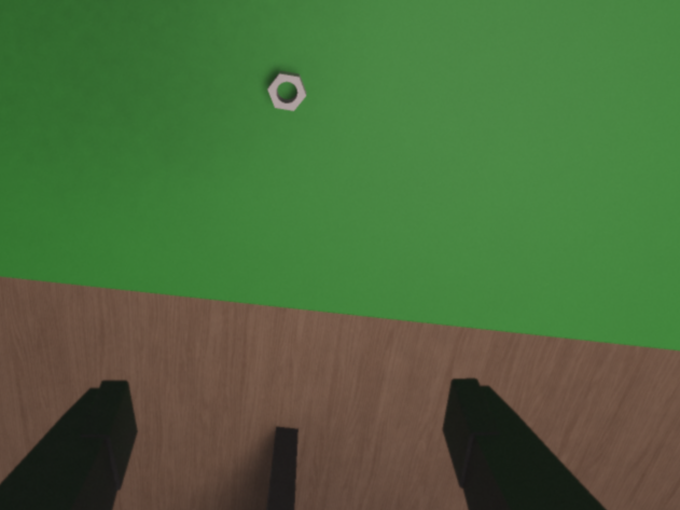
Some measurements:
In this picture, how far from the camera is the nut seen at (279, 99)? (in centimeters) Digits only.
33.5
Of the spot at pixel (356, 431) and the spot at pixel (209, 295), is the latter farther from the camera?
no
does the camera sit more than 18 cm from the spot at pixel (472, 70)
yes
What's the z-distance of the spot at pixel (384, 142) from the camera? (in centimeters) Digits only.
35.8
